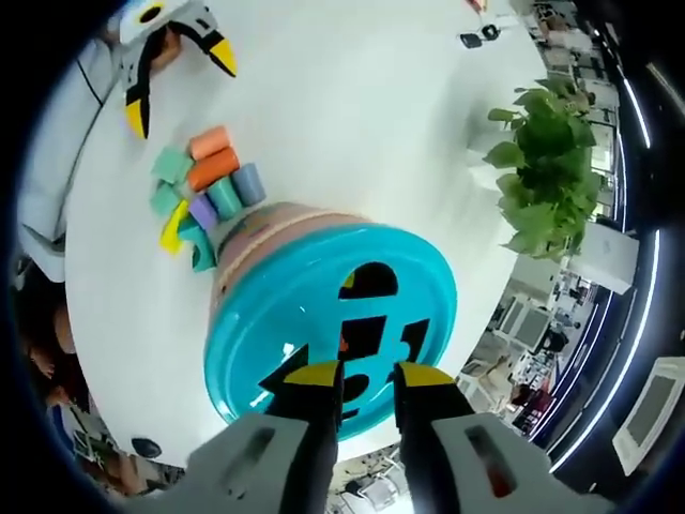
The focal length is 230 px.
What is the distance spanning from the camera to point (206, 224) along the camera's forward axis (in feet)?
0.580

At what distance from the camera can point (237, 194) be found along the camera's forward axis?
0.715ft

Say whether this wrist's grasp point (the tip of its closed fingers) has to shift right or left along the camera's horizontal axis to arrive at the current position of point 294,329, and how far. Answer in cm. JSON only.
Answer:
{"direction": "left", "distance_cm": 4.6}

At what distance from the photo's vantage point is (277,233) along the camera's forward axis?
0.124 meters

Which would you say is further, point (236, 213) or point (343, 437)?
point (236, 213)

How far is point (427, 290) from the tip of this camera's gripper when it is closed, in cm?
5.8

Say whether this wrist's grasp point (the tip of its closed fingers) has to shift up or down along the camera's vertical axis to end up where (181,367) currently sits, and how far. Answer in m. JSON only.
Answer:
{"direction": "down", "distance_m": 0.114}

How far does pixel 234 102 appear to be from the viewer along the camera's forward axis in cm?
18.9

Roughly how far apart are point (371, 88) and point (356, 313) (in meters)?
0.325

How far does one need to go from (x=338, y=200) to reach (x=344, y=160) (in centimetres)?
5.9

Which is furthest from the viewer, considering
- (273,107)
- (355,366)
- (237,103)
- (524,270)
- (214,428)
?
(524,270)

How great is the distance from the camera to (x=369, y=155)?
308 millimetres

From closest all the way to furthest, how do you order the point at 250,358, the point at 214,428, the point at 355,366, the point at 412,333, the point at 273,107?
the point at 250,358, the point at 355,366, the point at 412,333, the point at 273,107, the point at 214,428

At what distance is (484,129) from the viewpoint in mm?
426

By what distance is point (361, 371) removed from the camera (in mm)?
153

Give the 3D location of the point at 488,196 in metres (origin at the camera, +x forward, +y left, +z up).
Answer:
(0.508, -0.337, 0.171)

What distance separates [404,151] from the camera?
33.5 centimetres

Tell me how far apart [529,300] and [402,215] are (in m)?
2.848

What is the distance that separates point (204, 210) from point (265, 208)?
8.0 centimetres

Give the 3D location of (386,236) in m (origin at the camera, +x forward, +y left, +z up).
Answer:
(0.115, -0.014, 0.013)

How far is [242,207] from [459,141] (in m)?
0.429

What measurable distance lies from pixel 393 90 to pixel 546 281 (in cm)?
304.0

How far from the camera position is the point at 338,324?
12.7 centimetres

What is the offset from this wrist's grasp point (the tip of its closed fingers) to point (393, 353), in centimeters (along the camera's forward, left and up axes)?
(3.8, -1.4, -1.7)

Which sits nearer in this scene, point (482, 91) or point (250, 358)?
point (250, 358)

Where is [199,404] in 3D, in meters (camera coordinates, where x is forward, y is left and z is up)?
(0.271, 0.297, -0.263)
